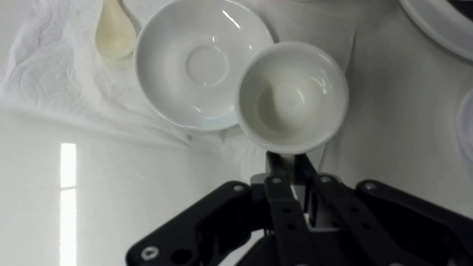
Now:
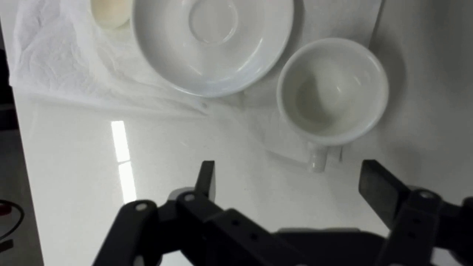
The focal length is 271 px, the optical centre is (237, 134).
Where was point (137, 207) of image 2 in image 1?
on the gripper
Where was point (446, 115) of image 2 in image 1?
[388, 167]
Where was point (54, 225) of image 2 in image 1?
[11, 244]
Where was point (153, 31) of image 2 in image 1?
[152, 67]
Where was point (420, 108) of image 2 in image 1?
[369, 160]
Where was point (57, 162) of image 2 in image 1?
[28, 177]
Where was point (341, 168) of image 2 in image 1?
hidden
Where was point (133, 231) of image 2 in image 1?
on the gripper
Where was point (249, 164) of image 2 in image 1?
hidden
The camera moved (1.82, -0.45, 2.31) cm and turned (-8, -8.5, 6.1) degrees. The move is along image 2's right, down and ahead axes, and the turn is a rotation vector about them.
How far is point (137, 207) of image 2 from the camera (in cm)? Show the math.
In image 1: it moves with the camera, so can't triangulate
Depth by eye ≈ 10.6 cm
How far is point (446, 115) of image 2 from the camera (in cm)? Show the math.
In image 1: (388, 167)
Lens distortion: small
Without the rotation = (388, 167) rotated by (8, 8.5, -6.1) degrees = (446, 110)
Shift in y = 110 - 115 = -5 px, too small to triangulate
Depth by eye ≈ 19.6 cm
